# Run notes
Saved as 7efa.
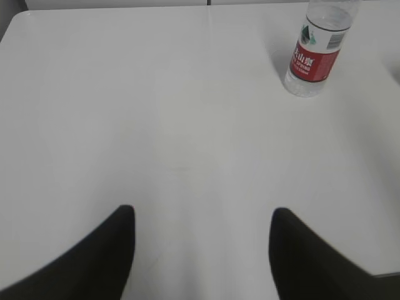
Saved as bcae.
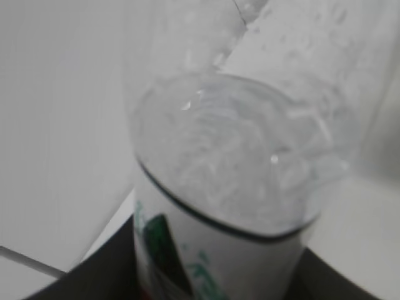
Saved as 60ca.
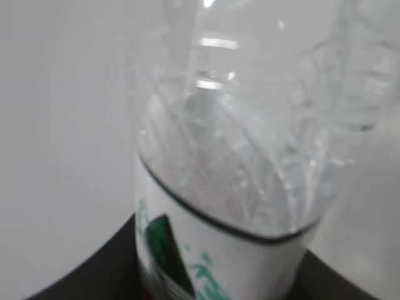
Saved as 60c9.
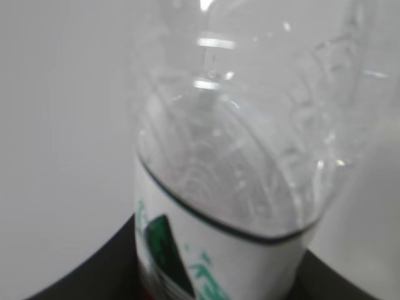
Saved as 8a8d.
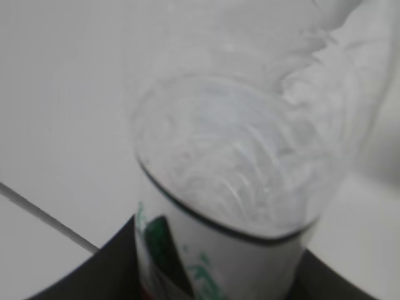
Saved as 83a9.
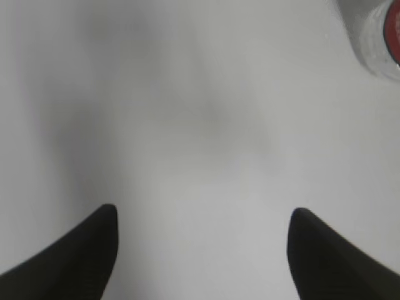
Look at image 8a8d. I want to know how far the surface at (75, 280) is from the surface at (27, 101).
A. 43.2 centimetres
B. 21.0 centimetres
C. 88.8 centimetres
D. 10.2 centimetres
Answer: B
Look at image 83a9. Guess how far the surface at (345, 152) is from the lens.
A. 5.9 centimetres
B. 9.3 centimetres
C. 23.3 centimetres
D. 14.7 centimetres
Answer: C
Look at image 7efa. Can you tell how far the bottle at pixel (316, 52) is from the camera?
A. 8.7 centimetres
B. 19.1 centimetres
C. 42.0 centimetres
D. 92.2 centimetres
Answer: C
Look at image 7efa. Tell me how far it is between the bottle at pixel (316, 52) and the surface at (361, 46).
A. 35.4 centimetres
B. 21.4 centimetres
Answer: B
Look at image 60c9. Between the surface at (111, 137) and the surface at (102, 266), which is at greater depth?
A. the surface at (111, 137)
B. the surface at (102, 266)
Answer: A
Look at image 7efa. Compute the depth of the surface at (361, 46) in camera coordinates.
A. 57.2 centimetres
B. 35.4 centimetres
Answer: A
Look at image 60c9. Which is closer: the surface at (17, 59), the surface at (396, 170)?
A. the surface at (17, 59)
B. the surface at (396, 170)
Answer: B
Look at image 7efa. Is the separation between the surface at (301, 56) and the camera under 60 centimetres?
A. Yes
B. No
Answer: A
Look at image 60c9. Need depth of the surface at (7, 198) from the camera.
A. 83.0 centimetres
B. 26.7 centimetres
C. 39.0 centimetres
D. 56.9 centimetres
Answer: B
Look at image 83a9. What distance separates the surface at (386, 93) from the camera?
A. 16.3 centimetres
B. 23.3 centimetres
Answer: B
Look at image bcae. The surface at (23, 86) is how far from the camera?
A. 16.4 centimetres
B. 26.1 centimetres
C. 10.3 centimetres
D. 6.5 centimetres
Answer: B
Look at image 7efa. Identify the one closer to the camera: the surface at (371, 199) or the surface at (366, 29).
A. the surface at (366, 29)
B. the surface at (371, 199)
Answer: B
